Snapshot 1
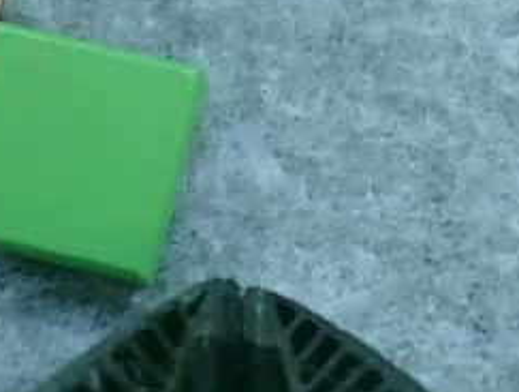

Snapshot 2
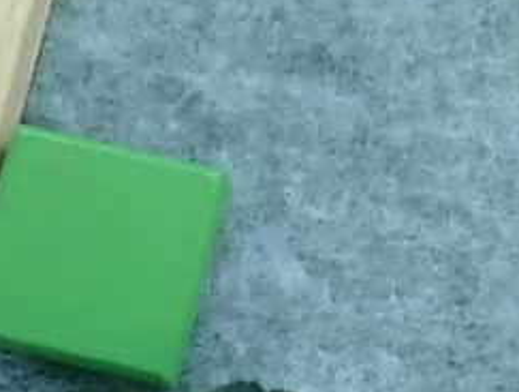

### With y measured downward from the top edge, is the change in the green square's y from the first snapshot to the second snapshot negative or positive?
Positive

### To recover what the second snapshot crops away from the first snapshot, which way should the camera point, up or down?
Down

